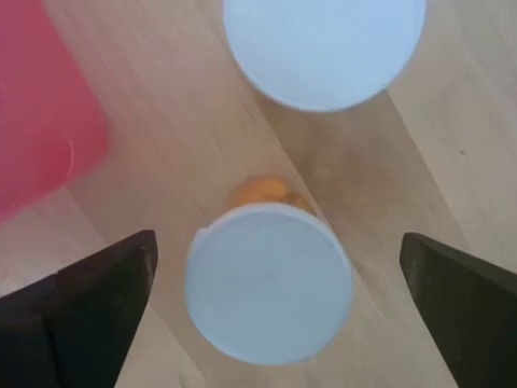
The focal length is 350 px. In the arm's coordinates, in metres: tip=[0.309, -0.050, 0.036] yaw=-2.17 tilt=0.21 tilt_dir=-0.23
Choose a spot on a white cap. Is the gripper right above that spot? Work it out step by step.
White cap: pixel (270, 286)
Spot straight below the gripper: (280, 252)
Error right in the picture ≈ -0.003 m
Error up in the picture ≈ -0.003 m
Picture right, in the arm's axes = (cos(yaw), sin(yaw)) = (cos(-2.17), sin(-2.17)) = (-0.564, -0.826)
Picture up, in the arm's axes = (-sin(yaw), cos(yaw)) = (0.826, -0.564)
Move = error right × picture right + error up × picture up = -0.003 × (-0.564, -0.826) + (-0.003) × (0.826, -0.564) = (-0.001, 0.004) m
Target = tip + move = (0.309, -0.050) + (-0.001, 0.004) = (0.308, -0.046) m
Length of the move = √((-0.001)² + 0.004²) = 0.004 m
Lined up (within 0.02 m)? 0.004 < 0.02, so yes
